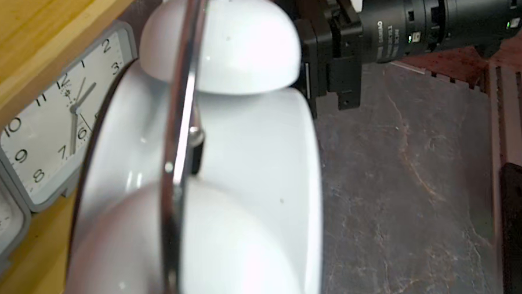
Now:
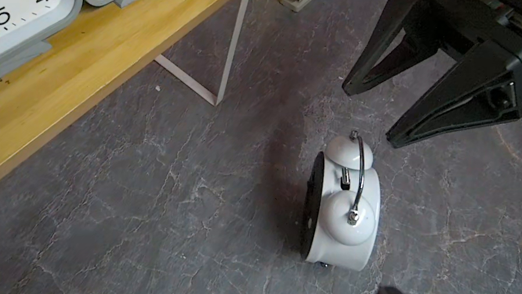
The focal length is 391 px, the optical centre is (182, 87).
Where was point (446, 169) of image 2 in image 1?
[378, 224]
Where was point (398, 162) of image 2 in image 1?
[337, 229]
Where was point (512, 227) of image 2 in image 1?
[439, 265]
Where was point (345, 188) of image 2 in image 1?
out of view
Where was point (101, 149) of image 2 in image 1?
out of view
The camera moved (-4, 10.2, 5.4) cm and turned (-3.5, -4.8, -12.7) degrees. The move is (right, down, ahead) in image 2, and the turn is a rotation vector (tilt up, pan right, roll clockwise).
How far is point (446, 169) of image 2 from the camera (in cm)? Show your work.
In image 1: (378, 224)
Lens distortion: small, but non-square pixels can throw off triangulation
Estimated depth ≈ 42.9 cm
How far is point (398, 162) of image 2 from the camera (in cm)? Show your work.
In image 1: (337, 229)
Lens distortion: small, but non-square pixels can throw off triangulation
Estimated depth ≈ 42.8 cm
